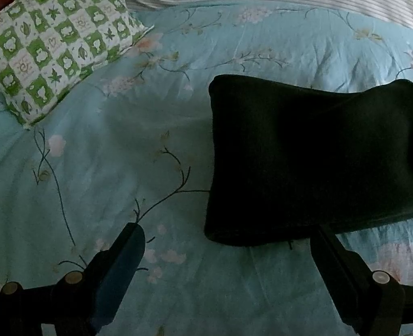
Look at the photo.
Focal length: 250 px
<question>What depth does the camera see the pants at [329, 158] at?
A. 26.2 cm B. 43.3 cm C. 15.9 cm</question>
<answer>C</answer>
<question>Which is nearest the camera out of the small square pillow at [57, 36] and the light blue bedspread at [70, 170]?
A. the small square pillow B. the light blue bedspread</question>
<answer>B</answer>
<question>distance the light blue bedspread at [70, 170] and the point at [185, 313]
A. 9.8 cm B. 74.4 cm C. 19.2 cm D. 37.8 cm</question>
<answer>C</answer>
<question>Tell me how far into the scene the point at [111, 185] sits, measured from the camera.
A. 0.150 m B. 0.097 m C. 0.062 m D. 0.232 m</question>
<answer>D</answer>
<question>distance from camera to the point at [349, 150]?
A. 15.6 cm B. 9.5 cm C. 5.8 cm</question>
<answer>A</answer>
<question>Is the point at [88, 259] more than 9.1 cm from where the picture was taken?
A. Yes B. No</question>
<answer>A</answer>
